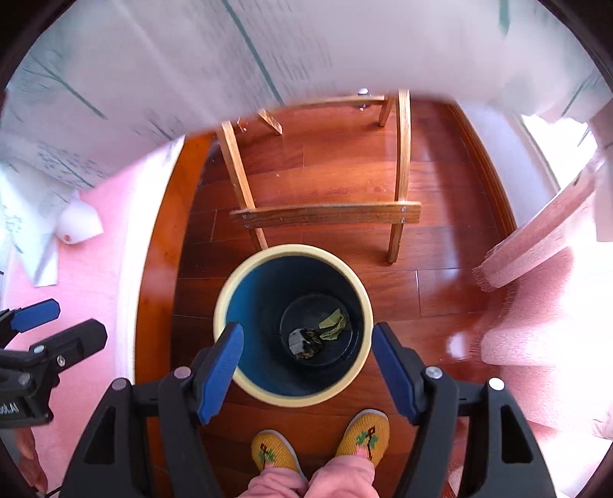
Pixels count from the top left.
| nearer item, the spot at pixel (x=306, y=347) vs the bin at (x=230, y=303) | The bin at (x=230, y=303) |
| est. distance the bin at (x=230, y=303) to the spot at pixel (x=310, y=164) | 53 centimeters |
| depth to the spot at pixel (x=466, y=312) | 49 centimeters |
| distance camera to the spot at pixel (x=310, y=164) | 71 centimeters |
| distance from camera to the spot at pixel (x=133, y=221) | 35 centimeters |
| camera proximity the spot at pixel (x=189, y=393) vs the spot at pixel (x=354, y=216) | The spot at pixel (x=189, y=393) |
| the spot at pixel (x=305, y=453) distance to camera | 46 centimeters |
